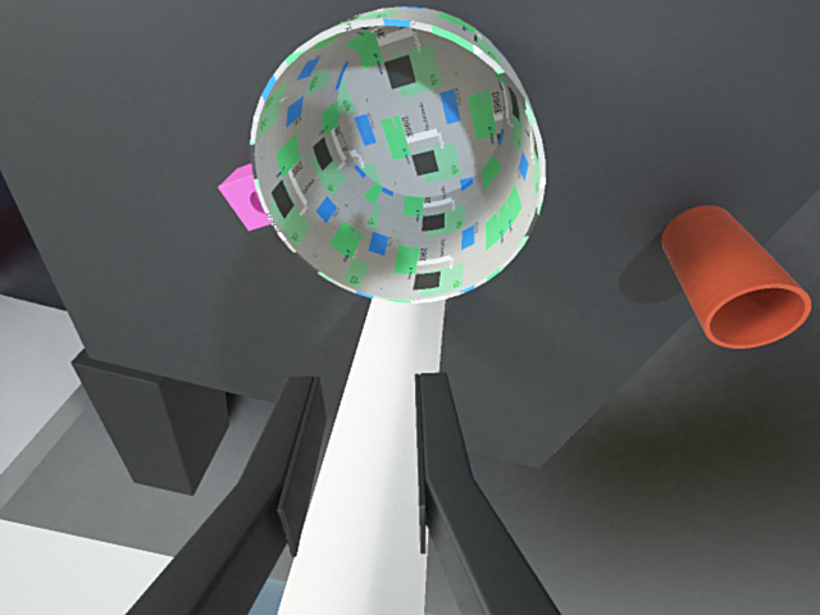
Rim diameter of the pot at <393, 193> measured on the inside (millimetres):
170
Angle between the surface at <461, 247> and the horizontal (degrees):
86
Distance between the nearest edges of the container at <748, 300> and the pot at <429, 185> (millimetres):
155
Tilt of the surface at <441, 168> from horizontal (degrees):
0
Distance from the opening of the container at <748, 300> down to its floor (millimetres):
106
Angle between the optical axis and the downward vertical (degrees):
43
